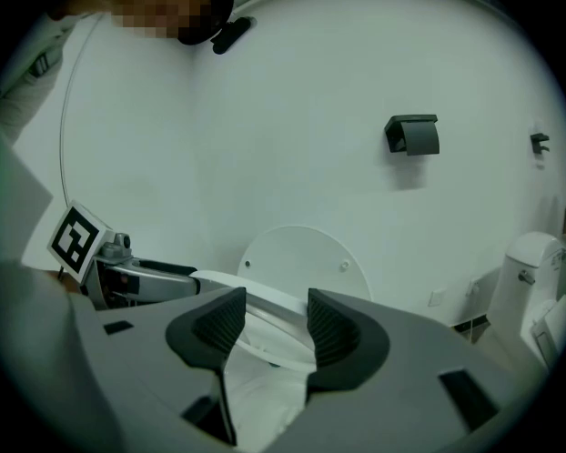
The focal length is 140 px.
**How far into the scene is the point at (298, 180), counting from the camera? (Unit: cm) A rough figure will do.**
55 centimeters.

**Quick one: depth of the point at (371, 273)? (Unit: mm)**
514 millimeters.

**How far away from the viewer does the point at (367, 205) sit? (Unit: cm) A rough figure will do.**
47 centimeters.

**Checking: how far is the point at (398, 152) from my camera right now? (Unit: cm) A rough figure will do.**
38 centimeters.

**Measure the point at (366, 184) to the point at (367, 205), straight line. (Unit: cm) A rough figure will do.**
8 centimeters.

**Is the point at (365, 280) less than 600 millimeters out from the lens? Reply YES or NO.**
YES.

